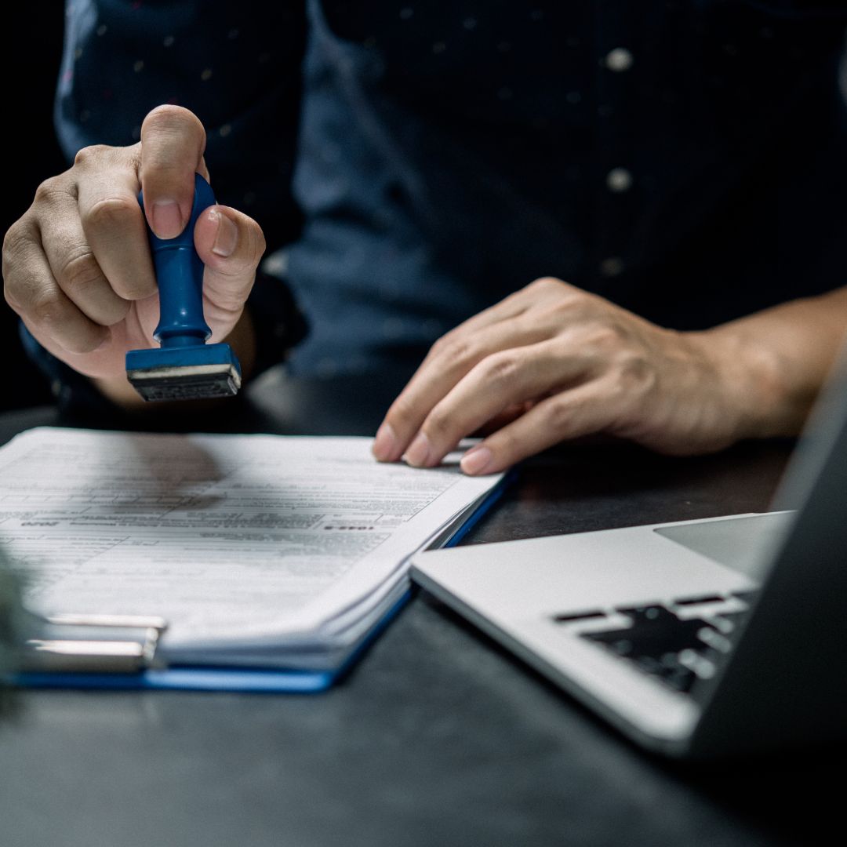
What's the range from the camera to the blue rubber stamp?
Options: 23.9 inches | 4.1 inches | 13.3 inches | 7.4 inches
23.9 inches

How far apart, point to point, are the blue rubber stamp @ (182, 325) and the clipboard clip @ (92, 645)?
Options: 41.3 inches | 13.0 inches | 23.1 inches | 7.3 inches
7.3 inches

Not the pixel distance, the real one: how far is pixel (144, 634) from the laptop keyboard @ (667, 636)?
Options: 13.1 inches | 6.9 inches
6.9 inches

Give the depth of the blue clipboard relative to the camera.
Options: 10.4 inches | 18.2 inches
18.2 inches

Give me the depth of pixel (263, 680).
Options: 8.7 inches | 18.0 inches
18.0 inches

